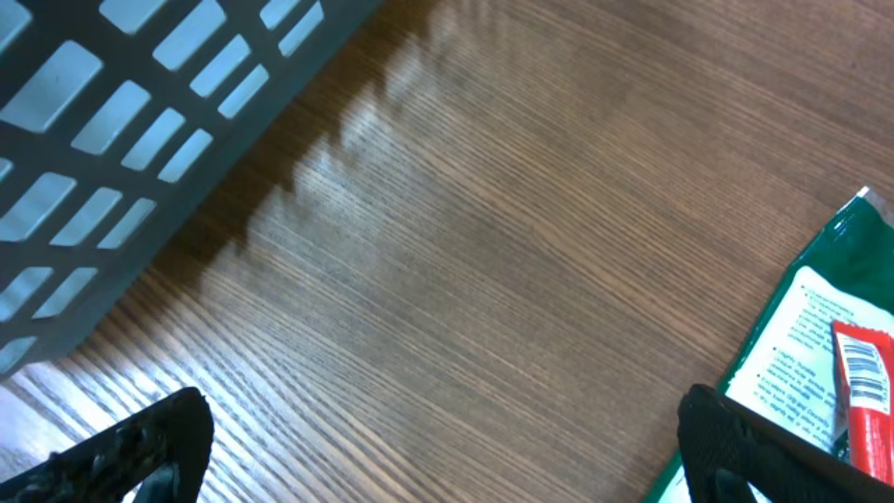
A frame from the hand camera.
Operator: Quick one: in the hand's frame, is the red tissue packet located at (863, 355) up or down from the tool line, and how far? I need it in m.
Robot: down by 0.055 m
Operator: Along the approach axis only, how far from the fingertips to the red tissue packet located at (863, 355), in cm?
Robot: 8.6 cm
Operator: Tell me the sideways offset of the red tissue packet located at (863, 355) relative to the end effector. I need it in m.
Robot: right by 0.182 m
